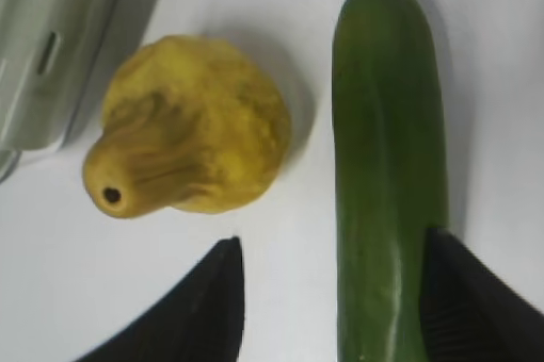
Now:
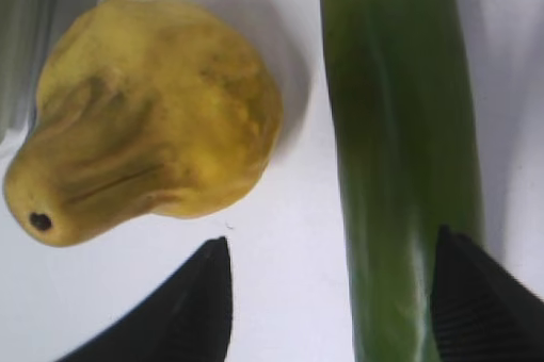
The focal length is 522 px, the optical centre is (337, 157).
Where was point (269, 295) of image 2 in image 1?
[264, 293]
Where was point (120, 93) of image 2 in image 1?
[176, 106]
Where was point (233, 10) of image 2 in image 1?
[256, 53]
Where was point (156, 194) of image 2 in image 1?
[194, 186]
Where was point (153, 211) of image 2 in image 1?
[187, 201]
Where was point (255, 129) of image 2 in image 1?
[273, 144]
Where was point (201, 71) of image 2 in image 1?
[237, 96]
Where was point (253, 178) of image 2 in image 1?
[265, 184]
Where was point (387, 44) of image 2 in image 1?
[382, 84]
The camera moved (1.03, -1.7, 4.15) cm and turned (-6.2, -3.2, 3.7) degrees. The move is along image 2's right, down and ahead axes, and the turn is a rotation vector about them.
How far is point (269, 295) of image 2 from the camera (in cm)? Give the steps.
Same point in image 1: (264, 293)
Lens distortion: small
Corrected for the turn = (264, 293) rotated by (6.2, 3.2, -3.7) degrees = (302, 237)
Disparity in y = 237 − 295 = -58 px
Pixels from centre = 237 − 157 = 80 px
Depth = (focal length × move down − pixels from centre × move ahead) ÷ disparity = (522 × (-1.7) − 80 × 4.15) ÷ (-58) = (-887.4 − 332) ÷ (-58) = -1219.4 ÷ (-58) = 21.0 cm
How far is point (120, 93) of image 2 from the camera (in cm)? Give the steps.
Same point in image 1: (176, 106)
Lens distortion: small
Corrected for the turn = (176, 106) rotated by (6.2, 3.2, -3.7) degrees = (200, 59)
Disparity in x = 200 − 120 = 80 px
Pixels from centre = 200 − 337 = -137 px
Depth = (focal length × move right − pixels from centre × move ahead) ÷ disparity = (522 × 1.03 − (-137) × 4.15) ÷ 80 = (537.66 − (-568.55)) ÷ 80 = 1106.21 ÷ 80 = 13.8 cm
